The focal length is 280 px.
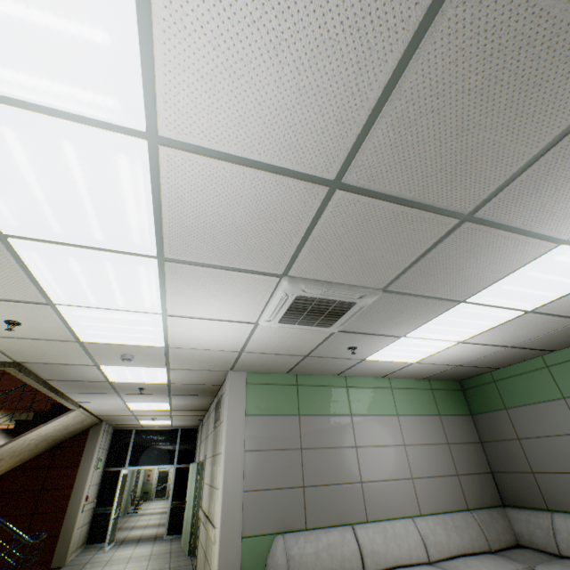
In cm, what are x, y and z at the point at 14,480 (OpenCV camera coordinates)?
(-719, 520, 758)

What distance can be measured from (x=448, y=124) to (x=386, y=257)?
108 cm

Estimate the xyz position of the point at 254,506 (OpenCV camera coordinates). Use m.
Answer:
(-0.43, 3.12, 4.02)

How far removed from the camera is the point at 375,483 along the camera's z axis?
15.3 ft

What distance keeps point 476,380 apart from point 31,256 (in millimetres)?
7349

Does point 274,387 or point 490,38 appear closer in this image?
point 490,38

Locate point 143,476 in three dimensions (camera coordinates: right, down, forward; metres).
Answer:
(-11.05, 14.96, 22.31)

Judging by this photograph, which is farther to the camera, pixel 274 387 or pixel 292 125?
pixel 274 387

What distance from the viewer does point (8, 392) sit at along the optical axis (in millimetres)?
6441

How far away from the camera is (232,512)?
388cm

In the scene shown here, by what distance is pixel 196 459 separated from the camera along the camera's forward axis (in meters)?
10.3

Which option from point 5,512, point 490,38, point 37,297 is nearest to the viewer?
point 490,38

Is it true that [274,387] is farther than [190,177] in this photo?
Yes

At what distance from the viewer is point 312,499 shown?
168 inches

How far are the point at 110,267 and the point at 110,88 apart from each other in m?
1.42

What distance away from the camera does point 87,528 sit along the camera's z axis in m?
8.78

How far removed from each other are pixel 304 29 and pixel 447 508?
6.60 m

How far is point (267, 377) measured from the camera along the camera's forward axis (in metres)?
5.03

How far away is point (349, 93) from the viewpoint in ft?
4.16

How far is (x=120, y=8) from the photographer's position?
1.00 m

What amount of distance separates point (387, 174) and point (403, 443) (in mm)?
5222

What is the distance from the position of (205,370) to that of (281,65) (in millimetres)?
4510

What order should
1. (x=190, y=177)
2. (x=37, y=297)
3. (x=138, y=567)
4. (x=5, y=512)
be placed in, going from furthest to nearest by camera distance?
(x=5, y=512) → (x=138, y=567) → (x=37, y=297) → (x=190, y=177)
